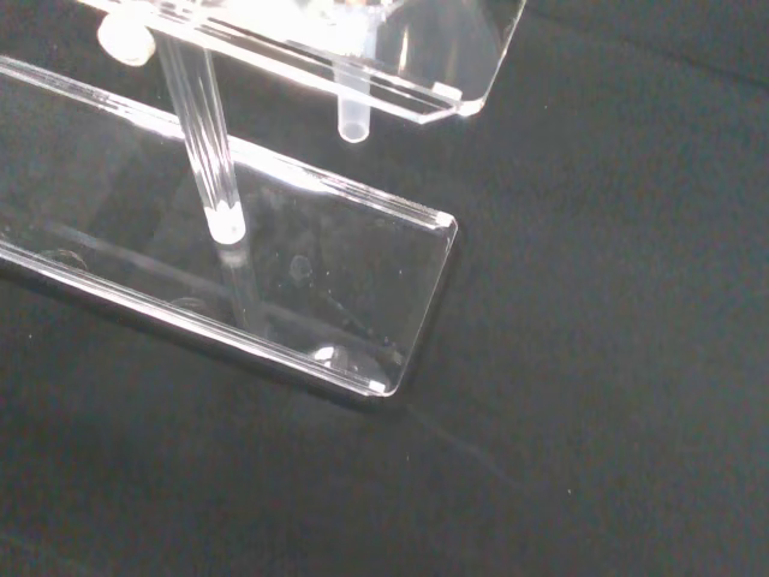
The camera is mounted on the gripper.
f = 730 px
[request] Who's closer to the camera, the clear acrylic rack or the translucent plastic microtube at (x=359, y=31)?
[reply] The translucent plastic microtube is closer to the camera.
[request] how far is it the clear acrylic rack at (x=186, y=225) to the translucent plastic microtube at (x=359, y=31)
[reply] roughly 8.0 inches
